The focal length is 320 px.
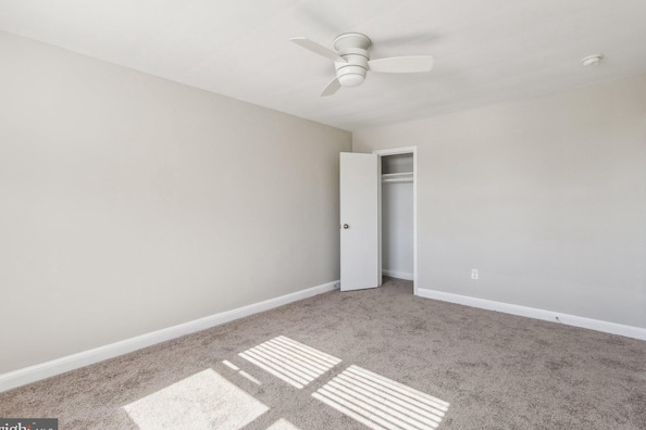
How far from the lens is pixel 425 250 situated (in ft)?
14.1

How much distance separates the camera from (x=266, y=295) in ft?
12.7

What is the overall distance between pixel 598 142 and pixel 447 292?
228 centimetres

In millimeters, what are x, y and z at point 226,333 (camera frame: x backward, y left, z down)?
(-3126, 925, 1148)

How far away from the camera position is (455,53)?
8.01ft

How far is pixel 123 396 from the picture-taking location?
83.5 inches

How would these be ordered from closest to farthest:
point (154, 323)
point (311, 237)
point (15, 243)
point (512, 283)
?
point (15, 243) → point (154, 323) → point (512, 283) → point (311, 237)

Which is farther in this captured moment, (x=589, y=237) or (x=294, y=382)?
(x=589, y=237)

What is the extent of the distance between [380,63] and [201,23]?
1.19 metres

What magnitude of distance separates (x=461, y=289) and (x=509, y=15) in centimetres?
304

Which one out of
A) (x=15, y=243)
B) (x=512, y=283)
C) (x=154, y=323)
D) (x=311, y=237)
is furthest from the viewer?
(x=311, y=237)

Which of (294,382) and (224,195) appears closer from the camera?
(294,382)

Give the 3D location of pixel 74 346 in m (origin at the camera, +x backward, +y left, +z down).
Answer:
(-2.50, 1.89, 1.01)

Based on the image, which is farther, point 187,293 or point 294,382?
point 187,293

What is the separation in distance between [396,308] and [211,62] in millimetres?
3207

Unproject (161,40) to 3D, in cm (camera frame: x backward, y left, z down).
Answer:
(-230, 115, -125)

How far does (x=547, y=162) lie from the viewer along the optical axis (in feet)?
10.9

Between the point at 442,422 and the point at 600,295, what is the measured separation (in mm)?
2403

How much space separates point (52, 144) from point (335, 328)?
2.81 m

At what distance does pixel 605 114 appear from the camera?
300 centimetres

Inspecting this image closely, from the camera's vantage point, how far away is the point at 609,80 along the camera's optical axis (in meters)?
2.94

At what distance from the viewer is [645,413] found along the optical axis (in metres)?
1.84

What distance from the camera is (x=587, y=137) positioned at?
122 inches
